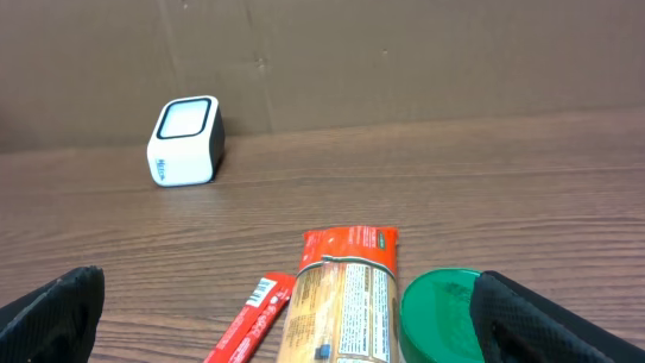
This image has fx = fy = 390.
* **TCP-closest the green lid near (438, 338) or the slim red stick packet near (238, 344):** The green lid
